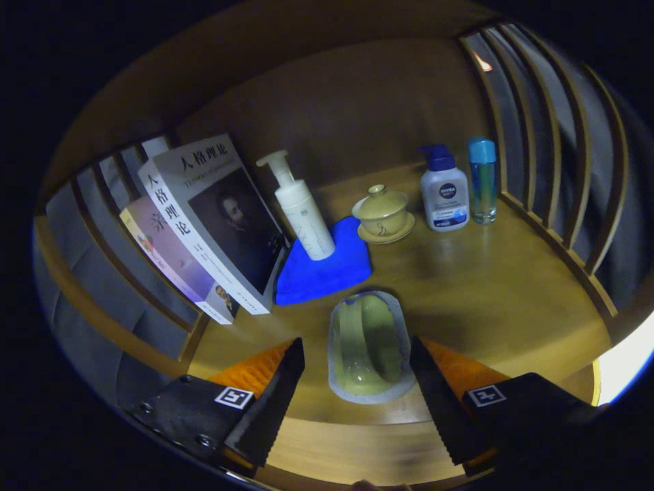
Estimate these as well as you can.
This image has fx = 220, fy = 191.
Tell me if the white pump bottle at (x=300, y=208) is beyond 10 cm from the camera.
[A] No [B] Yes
B

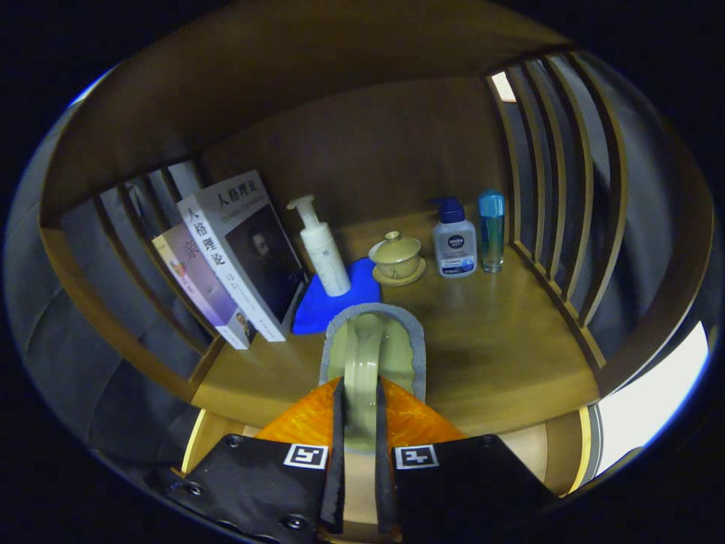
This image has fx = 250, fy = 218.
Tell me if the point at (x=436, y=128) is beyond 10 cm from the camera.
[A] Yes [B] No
A

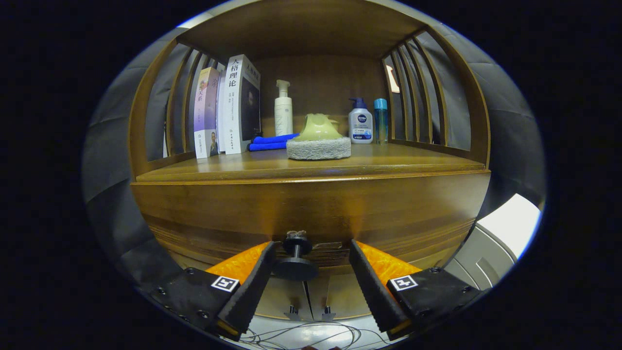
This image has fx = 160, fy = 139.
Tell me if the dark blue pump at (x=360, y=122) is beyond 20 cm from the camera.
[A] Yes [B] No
A

